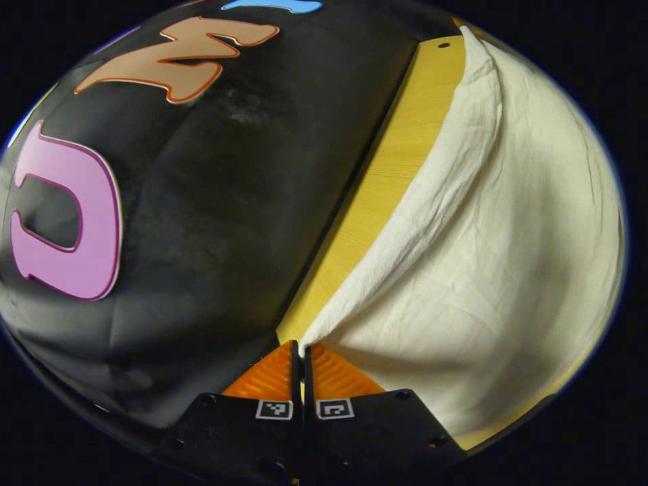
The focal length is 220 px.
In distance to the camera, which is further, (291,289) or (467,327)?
(291,289)

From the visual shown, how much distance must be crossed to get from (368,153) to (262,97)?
22.5 cm

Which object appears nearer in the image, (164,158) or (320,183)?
(164,158)

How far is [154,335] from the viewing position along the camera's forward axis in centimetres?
24.6

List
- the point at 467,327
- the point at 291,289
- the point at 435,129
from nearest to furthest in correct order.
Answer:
the point at 467,327, the point at 435,129, the point at 291,289

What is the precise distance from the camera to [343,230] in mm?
374

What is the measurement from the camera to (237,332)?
347 millimetres

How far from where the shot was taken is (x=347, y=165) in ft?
1.171

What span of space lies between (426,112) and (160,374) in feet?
2.431

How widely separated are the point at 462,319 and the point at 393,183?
9.52 inches

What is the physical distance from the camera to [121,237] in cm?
19.1

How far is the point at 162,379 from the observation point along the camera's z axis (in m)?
0.249

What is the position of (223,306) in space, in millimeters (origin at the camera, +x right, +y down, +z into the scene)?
(-164, 120, 314)

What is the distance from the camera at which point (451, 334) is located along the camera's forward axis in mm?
153

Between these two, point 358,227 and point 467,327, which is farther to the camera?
point 358,227

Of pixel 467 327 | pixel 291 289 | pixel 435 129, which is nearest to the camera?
pixel 467 327

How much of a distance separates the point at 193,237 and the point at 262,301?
0.577 feet

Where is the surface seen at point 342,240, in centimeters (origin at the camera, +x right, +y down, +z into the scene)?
(3.2, -0.5, 36.7)

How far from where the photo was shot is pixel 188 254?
0.258m

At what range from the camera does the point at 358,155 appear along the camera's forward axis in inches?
14.27

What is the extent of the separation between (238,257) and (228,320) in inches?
5.47

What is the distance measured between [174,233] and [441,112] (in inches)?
17.98

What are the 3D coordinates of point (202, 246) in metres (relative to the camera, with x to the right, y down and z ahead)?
(-0.168, 0.004, 0.267)
